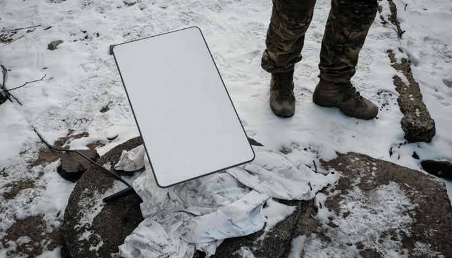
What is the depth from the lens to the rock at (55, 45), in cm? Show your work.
Edge pixels: (47, 48), (62, 40)
Physical span parallel to the image plane ≈ 15.7 cm
Span in the image = √((62 − 47)² + (48 − 40)²) = 17 px
Focal length ≈ 350 px
Depth = focal length × physical span / span in the image = 350 × 15.7 / 17 = 323.2 cm
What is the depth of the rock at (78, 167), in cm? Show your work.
Edge pixels: (59, 157), (98, 157)
Physical span parallel to the image plane ≈ 26.1 cm
Span in the image = 98 − 59 = 39 px
Depth = focal length × physical span / span in the image = 350 × 26.1 / 39 = 234.2 cm
